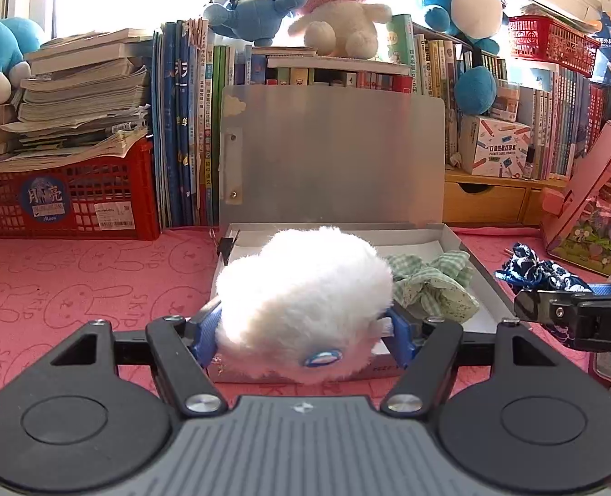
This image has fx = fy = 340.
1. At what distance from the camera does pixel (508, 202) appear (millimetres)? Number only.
518
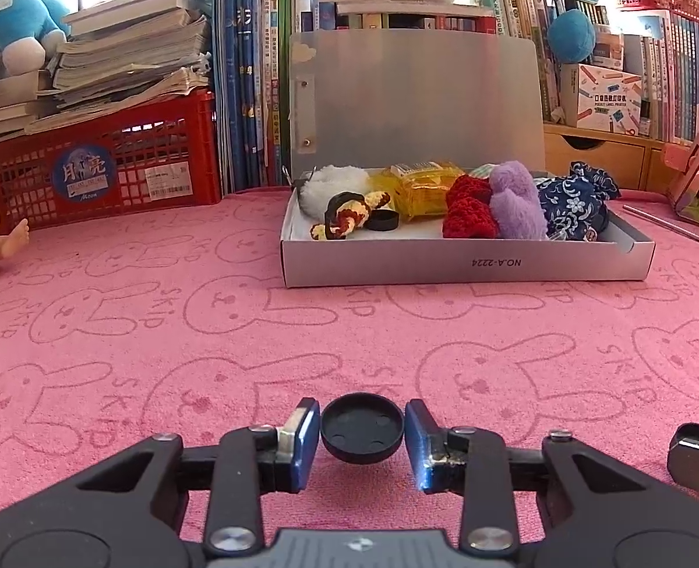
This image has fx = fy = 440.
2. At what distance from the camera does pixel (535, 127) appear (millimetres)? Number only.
494
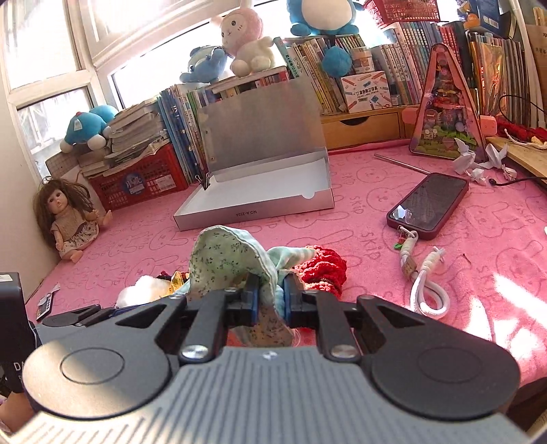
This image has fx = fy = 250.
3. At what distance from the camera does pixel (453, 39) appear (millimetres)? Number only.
417
